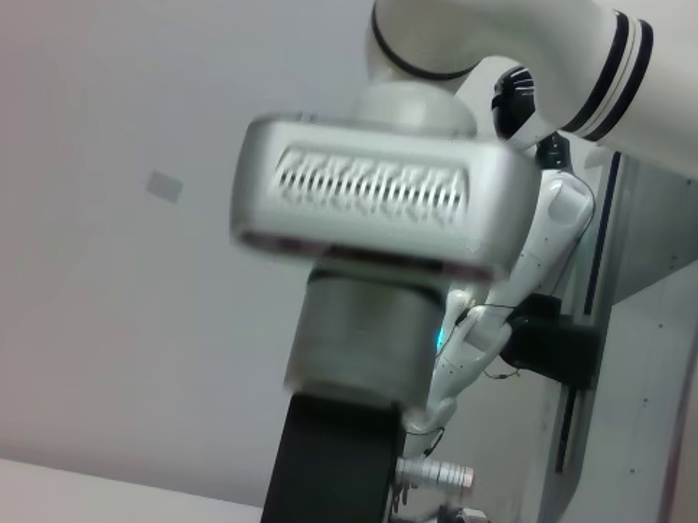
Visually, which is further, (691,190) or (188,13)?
(691,190)

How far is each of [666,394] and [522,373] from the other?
22.46 inches

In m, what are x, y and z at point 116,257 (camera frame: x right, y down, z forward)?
(-0.212, -0.004, 0.792)

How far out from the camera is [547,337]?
2005 millimetres

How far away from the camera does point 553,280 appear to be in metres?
2.016

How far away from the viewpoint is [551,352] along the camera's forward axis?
2.008 m

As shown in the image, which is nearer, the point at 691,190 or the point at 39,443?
the point at 39,443

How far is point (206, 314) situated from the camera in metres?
0.795

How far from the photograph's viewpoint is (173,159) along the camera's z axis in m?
0.789

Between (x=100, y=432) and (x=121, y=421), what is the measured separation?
2.2 centimetres

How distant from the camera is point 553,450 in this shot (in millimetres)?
2066

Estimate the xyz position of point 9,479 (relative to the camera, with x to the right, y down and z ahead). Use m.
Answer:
(-0.283, 0.182, 0.725)

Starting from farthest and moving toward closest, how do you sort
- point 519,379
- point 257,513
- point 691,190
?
point 519,379 > point 691,190 > point 257,513

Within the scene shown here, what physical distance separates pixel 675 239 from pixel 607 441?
47.8cm

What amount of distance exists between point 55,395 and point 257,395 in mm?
185

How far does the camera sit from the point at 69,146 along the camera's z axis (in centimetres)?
78.8

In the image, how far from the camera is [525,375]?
8.376 feet

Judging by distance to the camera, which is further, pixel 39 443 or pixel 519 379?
pixel 519 379

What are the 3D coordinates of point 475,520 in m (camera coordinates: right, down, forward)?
(0.304, 0.628, 2.147)

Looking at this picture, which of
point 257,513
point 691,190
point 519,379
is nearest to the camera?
point 257,513

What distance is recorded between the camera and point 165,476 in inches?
31.48

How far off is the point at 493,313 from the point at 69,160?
127.3 cm

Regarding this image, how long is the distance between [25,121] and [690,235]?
156.9 centimetres
